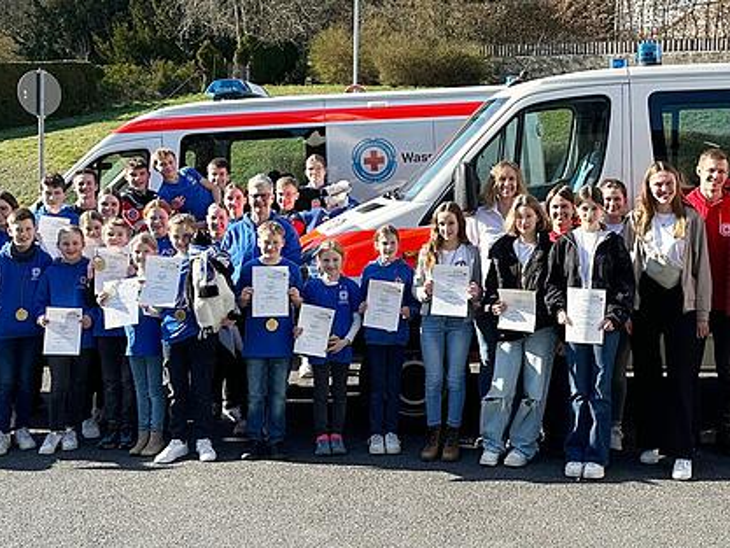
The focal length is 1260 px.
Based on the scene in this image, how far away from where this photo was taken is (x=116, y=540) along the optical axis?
6079mm

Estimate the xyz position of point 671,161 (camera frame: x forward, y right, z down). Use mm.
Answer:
(7951, 1943, -711)

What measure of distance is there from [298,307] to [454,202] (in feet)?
3.81

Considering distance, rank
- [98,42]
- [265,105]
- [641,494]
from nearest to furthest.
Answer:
1. [641,494]
2. [265,105]
3. [98,42]

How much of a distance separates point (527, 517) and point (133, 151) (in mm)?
6904

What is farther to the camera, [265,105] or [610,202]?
[265,105]

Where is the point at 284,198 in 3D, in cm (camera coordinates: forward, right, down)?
(964, -62, -58)

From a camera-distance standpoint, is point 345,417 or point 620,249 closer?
point 620,249

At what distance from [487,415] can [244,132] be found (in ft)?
17.5

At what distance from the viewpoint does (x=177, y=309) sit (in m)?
7.55

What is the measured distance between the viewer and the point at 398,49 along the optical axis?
28383mm

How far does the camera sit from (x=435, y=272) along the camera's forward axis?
24.0 feet

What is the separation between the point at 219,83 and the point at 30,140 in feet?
44.6

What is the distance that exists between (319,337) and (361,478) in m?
0.92

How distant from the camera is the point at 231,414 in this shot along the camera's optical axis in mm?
8708

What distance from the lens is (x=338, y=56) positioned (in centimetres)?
3117

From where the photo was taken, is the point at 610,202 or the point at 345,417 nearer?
the point at 610,202

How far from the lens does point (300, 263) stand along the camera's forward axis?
7.97 meters

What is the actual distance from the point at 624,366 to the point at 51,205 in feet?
13.4

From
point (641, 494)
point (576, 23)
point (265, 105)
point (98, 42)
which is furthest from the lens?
point (98, 42)

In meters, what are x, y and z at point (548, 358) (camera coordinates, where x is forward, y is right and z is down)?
(7.26, 1.06, 0.49)

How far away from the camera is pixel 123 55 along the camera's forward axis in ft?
126

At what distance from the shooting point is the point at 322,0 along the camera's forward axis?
3492cm
